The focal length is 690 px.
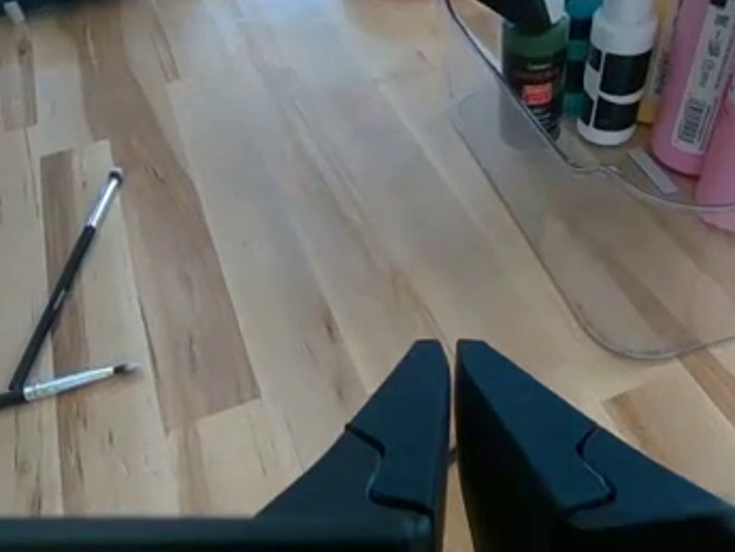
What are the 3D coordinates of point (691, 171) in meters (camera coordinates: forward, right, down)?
(0.381, 0.185, -0.060)

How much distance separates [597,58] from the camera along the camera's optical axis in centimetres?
37.0

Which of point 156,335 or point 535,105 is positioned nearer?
point 156,335

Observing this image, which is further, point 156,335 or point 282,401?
point 156,335

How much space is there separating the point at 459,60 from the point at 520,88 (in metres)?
0.126

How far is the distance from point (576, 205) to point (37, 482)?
0.974 ft

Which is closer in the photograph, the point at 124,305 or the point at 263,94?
the point at 124,305

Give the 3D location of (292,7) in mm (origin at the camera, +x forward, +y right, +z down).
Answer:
(553, -60, -220)

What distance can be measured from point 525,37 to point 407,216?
0.113 m

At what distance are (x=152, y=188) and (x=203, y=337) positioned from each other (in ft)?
0.406

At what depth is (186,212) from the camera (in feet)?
1.313

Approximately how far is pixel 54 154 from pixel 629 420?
1.245 feet

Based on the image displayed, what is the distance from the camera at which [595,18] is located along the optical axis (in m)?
0.363

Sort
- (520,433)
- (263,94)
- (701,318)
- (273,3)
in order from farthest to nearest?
(273,3) → (263,94) → (701,318) → (520,433)

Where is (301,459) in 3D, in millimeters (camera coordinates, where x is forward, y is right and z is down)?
(292, -27, 77)

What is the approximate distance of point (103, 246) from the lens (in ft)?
1.270

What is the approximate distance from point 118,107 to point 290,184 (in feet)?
0.519

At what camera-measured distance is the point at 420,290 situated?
1.136 feet

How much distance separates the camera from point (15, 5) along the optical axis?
1.850 feet

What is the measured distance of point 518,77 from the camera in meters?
0.364

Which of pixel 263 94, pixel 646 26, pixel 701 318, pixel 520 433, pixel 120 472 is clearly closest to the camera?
pixel 520 433

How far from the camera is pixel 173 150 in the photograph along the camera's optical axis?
43.9cm

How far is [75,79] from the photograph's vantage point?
50.4cm
